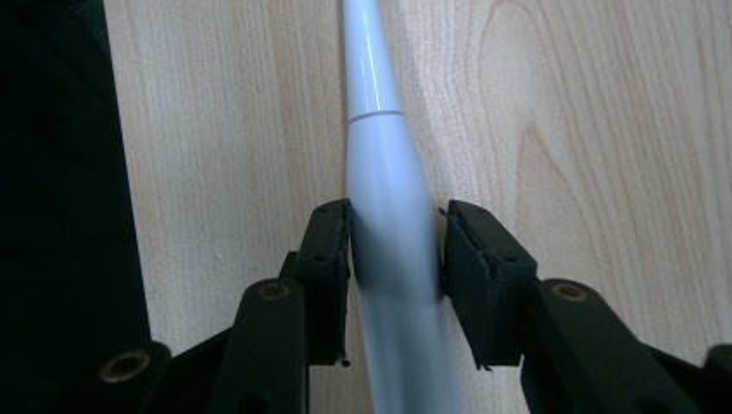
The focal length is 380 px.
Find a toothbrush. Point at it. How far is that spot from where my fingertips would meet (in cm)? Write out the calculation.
Where the fingertips would meet: at (394, 235), depth ~ 11.2 cm
Toothbrush: at (410, 359), depth ~ 8.9 cm
Ahead = object depth - fingertip depth = 8.9 - 11.2 = -2.3 cm
Right of the fingertips ~ 0.2 cm
Down from the fingertips ~ 2.8 cm
Distance = sqrt(ahead**2 + right**2 + down**2) = sqrt((-2.3)**2 + 0.2**2 + 2.8**2) = 3.6 cm
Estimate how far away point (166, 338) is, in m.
0.120
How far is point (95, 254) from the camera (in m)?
0.150
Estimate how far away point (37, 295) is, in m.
0.136
